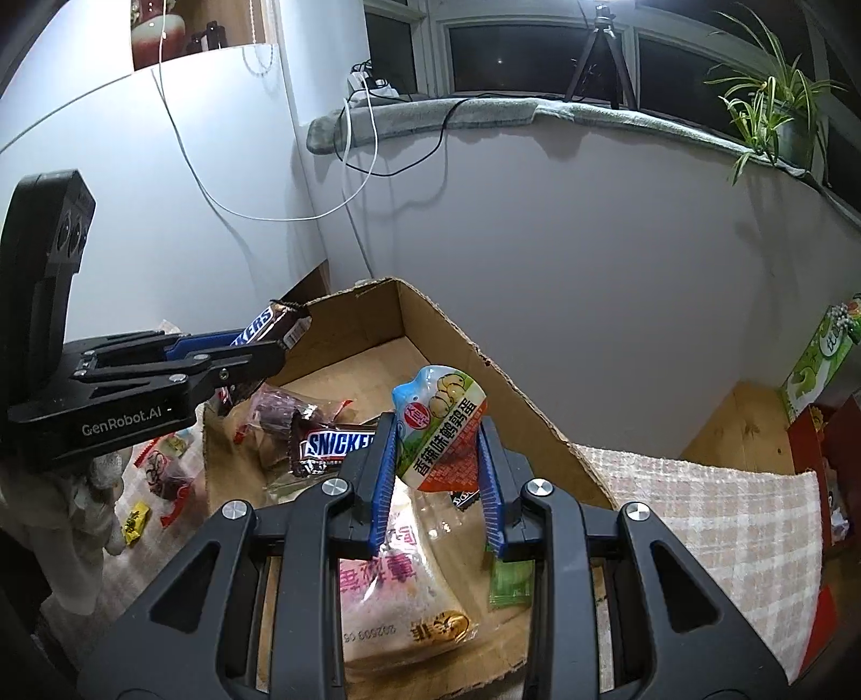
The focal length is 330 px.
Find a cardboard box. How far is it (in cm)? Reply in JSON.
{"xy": [372, 334], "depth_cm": 28.7}
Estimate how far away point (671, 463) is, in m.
0.178
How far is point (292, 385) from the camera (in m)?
0.267
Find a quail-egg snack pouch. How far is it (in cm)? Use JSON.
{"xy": [440, 407], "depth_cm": 10.5}
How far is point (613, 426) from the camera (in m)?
0.701
